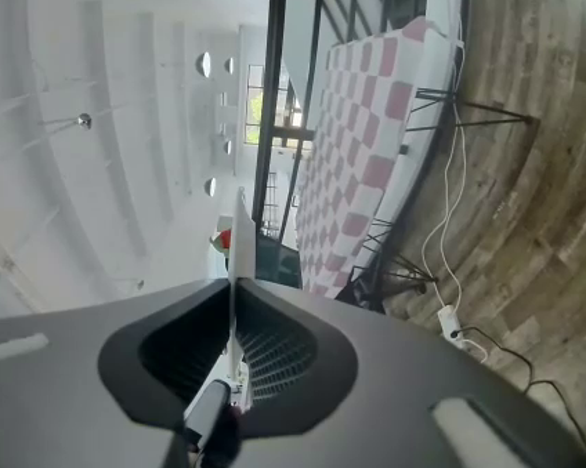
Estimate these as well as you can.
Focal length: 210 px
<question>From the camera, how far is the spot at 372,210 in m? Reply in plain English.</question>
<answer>Around 0.638 m.</answer>
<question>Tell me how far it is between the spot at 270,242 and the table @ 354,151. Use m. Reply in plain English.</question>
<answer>Around 0.978 m, point to point.</answer>
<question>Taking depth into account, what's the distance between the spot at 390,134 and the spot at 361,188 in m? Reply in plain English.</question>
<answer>approx 0.167 m</answer>
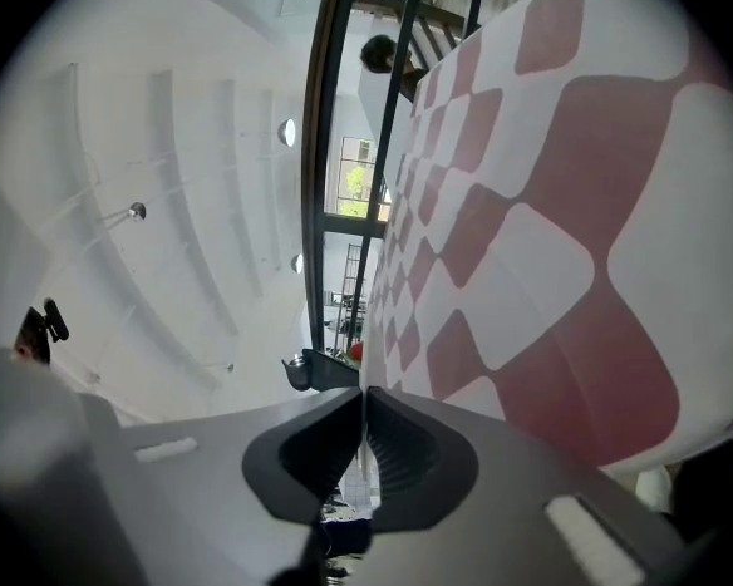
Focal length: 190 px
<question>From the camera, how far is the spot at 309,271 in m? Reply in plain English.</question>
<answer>Around 0.813 m.</answer>
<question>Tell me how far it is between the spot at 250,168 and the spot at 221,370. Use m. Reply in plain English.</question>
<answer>Around 4.854 m, point to point.</answer>
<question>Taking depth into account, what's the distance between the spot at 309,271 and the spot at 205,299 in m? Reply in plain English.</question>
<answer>approx 3.909 m</answer>
